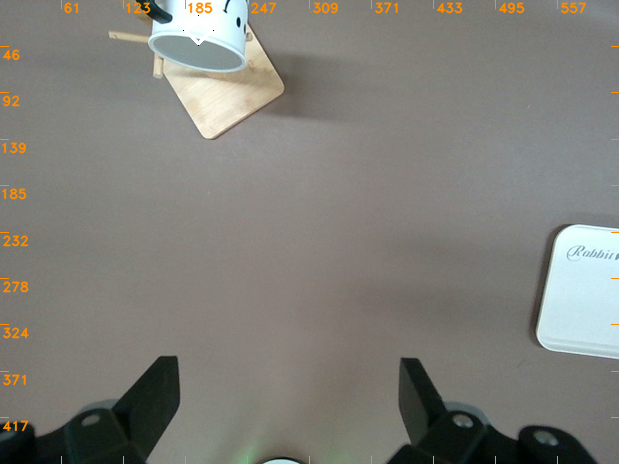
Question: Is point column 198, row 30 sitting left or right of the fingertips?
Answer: Left.

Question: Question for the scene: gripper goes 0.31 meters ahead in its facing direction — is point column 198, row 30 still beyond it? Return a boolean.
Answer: False

